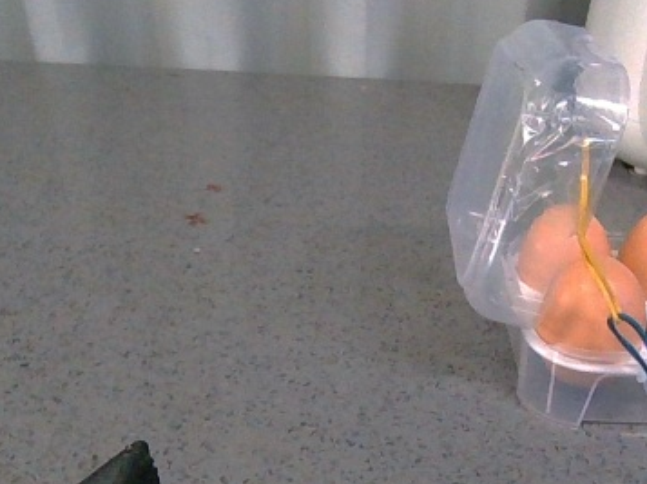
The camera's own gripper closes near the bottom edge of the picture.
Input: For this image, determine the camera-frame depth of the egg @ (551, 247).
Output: 27.2cm
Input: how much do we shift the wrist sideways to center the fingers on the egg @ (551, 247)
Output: right by 5.3cm
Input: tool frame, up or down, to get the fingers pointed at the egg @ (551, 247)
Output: down
